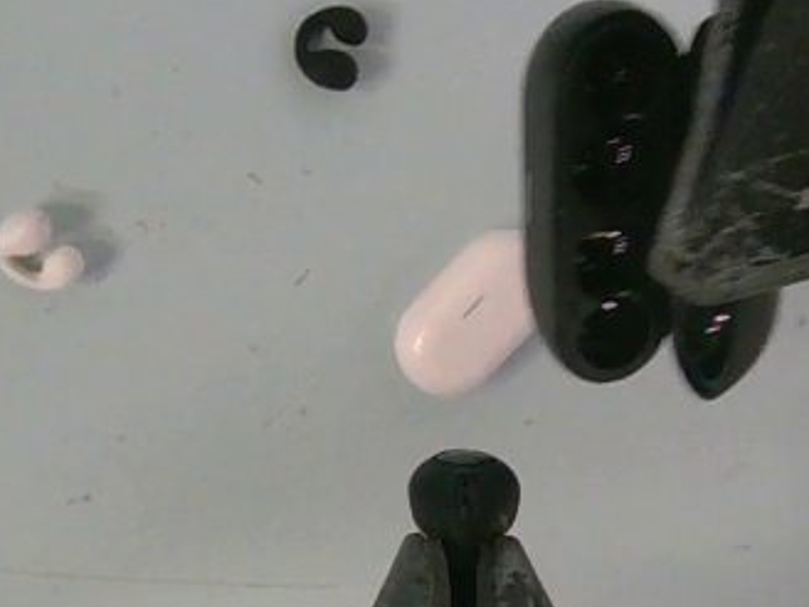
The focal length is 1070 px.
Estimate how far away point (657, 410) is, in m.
0.440
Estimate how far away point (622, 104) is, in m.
0.175
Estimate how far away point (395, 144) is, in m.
0.369
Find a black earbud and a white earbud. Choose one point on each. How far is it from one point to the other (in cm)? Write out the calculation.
Black earbud: pixel (329, 67), depth ≈ 34.8 cm
White earbud: pixel (45, 267), depth ≈ 34.0 cm
Gap in the image plane ≈ 11.2 cm
Depth gap = 34.8 − 34.0 = 0.8 cm
Total distance = √(gap in the image plane² + depth gap²) = √(11.2² + 0.8²) = 11.2 cm
